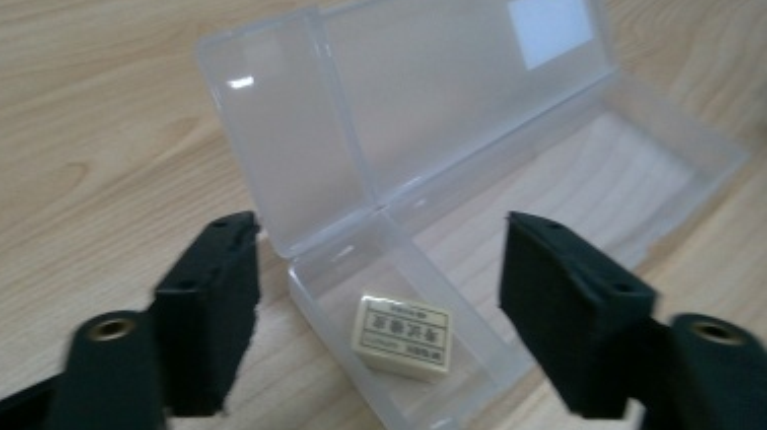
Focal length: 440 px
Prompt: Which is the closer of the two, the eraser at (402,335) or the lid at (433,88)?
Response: eraser

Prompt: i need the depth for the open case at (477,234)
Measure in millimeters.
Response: 187

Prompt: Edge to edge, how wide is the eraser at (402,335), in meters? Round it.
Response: 0.03

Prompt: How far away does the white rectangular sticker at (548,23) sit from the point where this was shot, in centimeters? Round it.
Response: 21

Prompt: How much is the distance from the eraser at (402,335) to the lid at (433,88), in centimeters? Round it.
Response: 10

